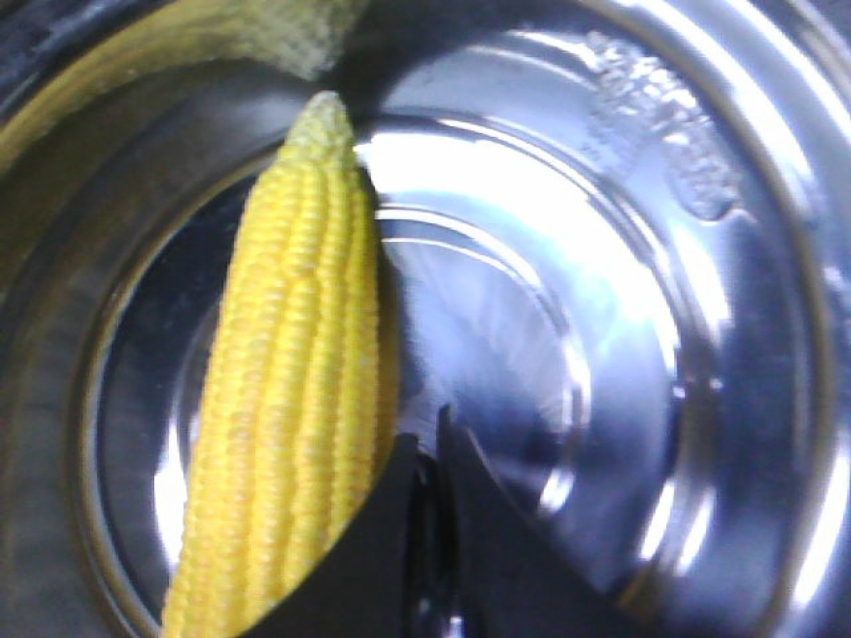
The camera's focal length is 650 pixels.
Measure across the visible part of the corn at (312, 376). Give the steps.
Real size: about 4.1 cm
Edges: (210, 358), (377, 388)
Size in pixels = sqrt((377 - 210)^2 + (388 - 358)^2) = 170 px
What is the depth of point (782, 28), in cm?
12.7
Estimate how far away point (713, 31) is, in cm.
13.5
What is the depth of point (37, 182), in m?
0.175
